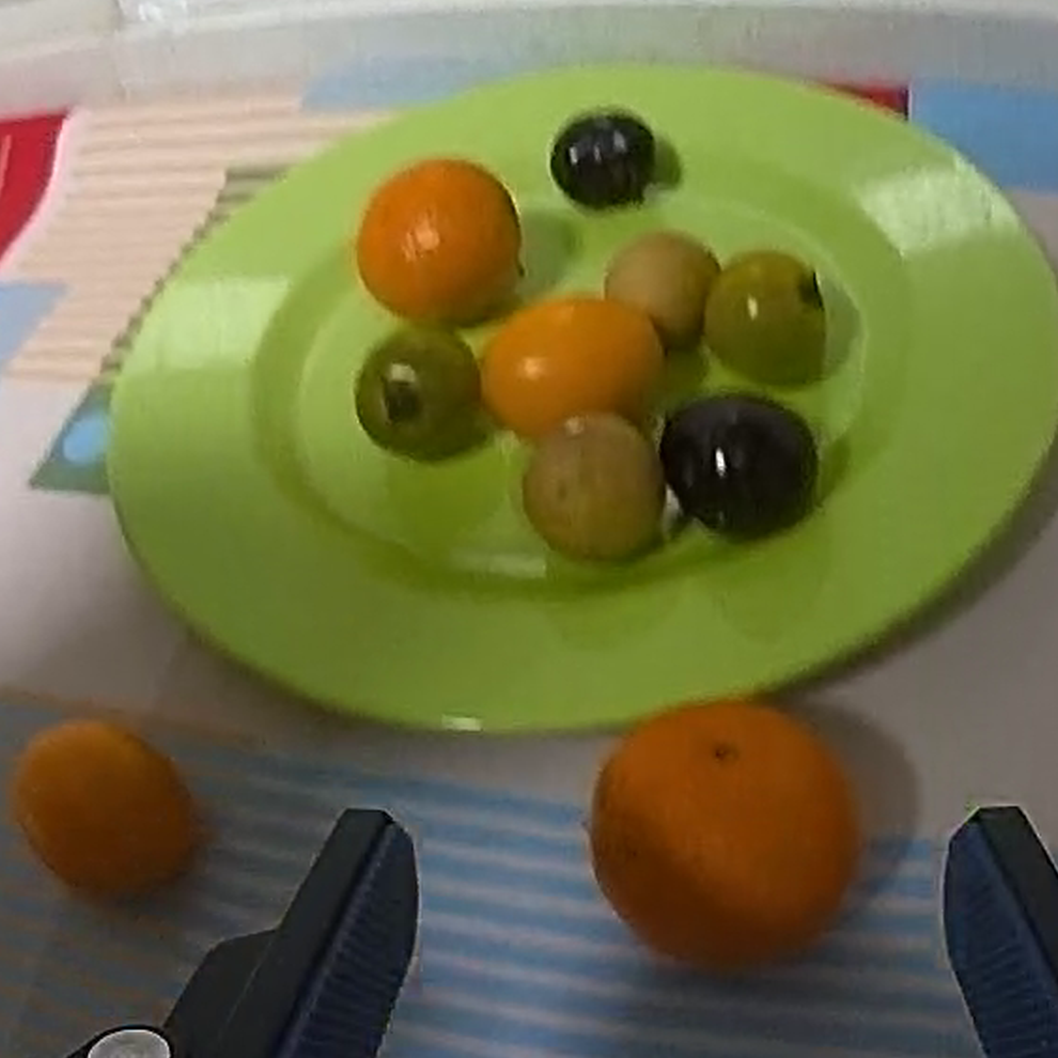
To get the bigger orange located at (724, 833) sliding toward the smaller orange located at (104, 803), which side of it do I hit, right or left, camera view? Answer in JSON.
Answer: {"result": "right"}
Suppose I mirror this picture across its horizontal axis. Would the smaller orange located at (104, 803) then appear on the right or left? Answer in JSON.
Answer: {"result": "left"}
